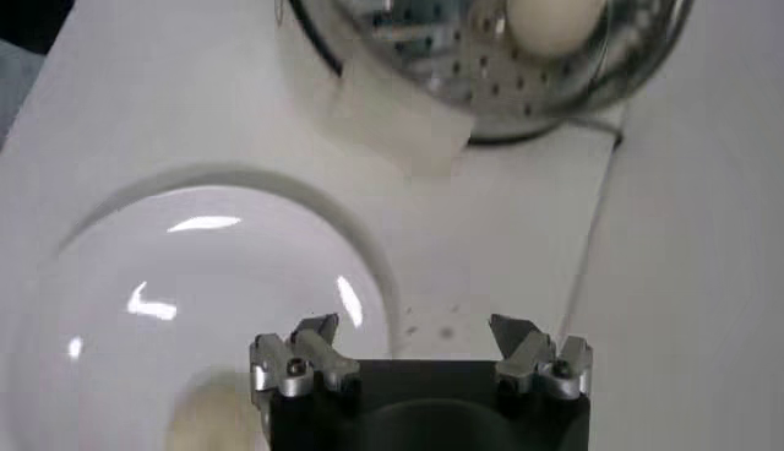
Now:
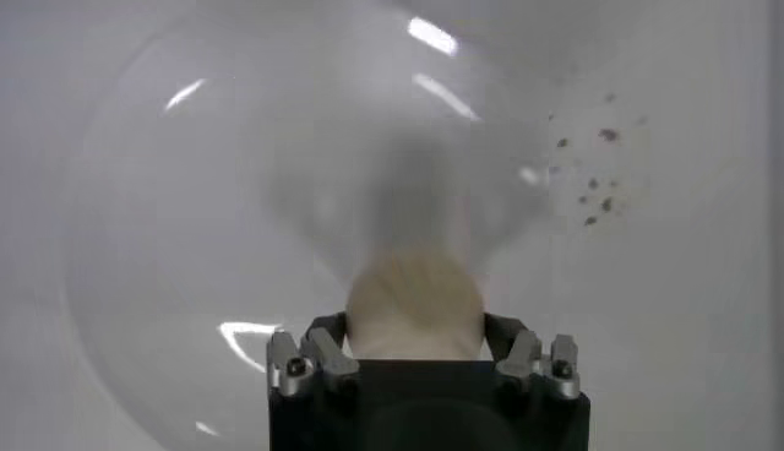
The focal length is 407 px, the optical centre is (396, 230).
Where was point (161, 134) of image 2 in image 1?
[124, 256]
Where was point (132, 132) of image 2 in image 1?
[103, 252]
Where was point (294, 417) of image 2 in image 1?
on the gripper
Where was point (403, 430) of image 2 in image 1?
on the gripper
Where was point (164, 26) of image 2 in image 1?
[155, 175]
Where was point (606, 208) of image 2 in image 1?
hidden
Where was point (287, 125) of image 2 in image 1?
[219, 271]
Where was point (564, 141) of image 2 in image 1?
[413, 328]
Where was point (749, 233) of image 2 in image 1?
hidden
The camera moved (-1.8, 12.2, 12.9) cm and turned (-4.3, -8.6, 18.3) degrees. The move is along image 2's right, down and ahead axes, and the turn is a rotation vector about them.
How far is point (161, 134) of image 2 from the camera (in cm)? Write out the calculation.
Same point in image 1: (124, 256)
Lens distortion: small
Corrected for the turn = (124, 256) rotated by (4.3, 8.6, -18.3) degrees = (221, 293)
Parallax in y = 293 − 134 = 159 px
Pixels from centre = 293 − 230 = 63 px
Depth = (focal length × move down − pixels from centre × move ahead) / parallax = (407 × 12.2 − 63 × 12.9) / 159 = (4965.4 − 812.7) / 159 = 4152.7 / 159 = 26.1 cm
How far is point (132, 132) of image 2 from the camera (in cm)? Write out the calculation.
Same point in image 1: (103, 252)
Lens distortion: small
Corrected for the turn = (103, 252) rotated by (4.3, 8.6, -18.3) degrees = (203, 295)
Parallax in y = 295 − 132 = 163 px
Pixels from centre = 295 − 230 = 65 px
Depth = (focal length × move down − pixels from centre × move ahead) / parallax = (407 × 12.2 − 65 × 12.9) / 163 = (4965.4 − 838.5) / 163 = 4126.9 / 163 = 25.3 cm
